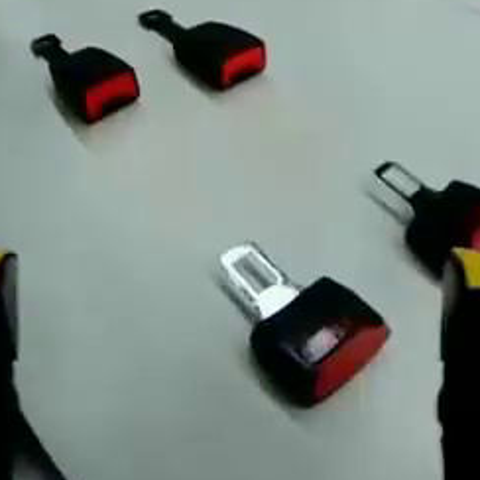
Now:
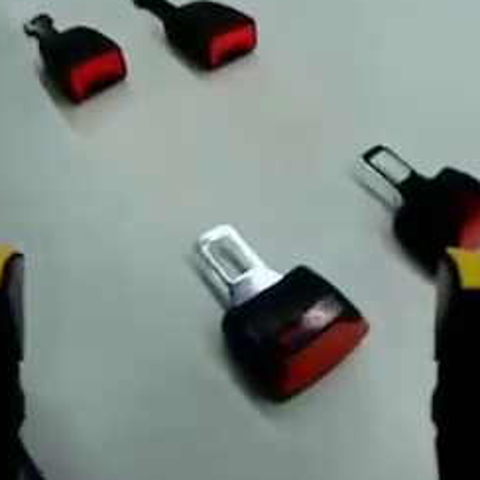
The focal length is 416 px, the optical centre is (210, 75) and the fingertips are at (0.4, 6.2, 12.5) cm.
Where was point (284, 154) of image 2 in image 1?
[297, 171]
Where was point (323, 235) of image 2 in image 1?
[340, 247]
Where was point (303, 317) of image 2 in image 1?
[329, 326]
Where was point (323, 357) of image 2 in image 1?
[349, 362]
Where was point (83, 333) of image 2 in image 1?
[109, 349]
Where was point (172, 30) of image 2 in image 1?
[181, 51]
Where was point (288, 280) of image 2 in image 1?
[312, 291]
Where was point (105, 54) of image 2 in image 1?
[118, 75]
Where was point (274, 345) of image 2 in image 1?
[303, 353]
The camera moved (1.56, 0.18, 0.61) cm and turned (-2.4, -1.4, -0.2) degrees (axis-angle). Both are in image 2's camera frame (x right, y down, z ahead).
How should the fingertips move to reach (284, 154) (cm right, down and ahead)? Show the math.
In image 1: (297, 171)
Lens distortion: small
With the camera's turn undone = (297, 171) rotated by (2.4, 1.4, 0.2) degrees = (307, 154)
Disparity in x = 307 - 284 = 23 px
Pixels from centre = 307 - 210 = 97 px
Depth = (focal length * move right - pixels from centre * move ahead) / disparity = (416 * 1.56 - 97 * 0.61) / 23 = (648.96 - 59.17) / 23 = 589.79 / 23 = 25.6 cm
Right of the camera: about 4.7 cm
Down from the camera: about 5.0 cm
From the fingertips = (right, down, depth) - fingertips = (4.7, 5.0, 25.6) - (0.4, 6.2, 12.5) = (4.3, -1.2, 13.1) cm
Is that point where the fingertips would close? no
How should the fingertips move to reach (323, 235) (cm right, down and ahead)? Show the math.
In image 1: (340, 247)
Lens distortion: too large to triangulate
Depth: about 20.1 cm
Right of the camera: about 5.9 cm
Down from the camera: about 8.4 cm
From the fingertips = (right, down, depth) - fingertips = (5.9, 8.4, 20.1) - (0.4, 6.2, 12.5) = (5.5, 2.2, 7.6) cm
Is that point where the fingertips would close? no
